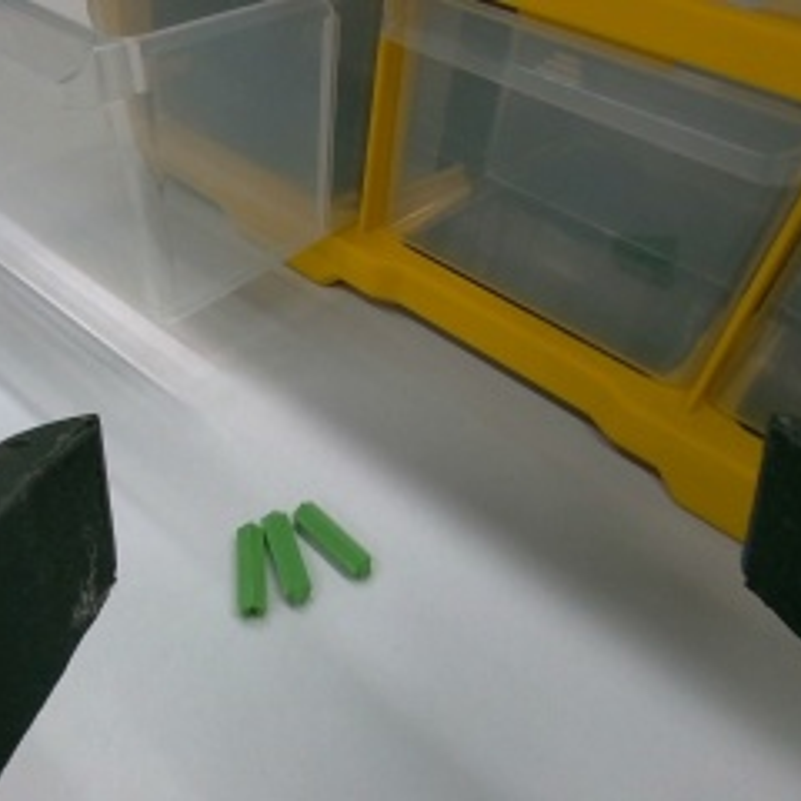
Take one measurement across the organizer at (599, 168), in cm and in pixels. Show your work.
Physical size ≈ 10.7 cm
Edge pixels: (405, 132), (760, 251)
Apparent size = √((760 - 405)² + (251 - 132)²) = 374 px
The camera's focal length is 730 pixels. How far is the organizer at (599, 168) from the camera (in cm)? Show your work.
Distance = focal length · physical size / apparent size = 730 · 10.7 / 374 = 20.9 cm
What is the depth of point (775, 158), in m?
0.151
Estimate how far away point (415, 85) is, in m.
0.214
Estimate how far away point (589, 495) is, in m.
0.208
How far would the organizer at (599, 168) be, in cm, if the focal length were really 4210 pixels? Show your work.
Distance = focal length · physical size / apparent size = 4210 · 10.7 / 374 = 120.4 cm
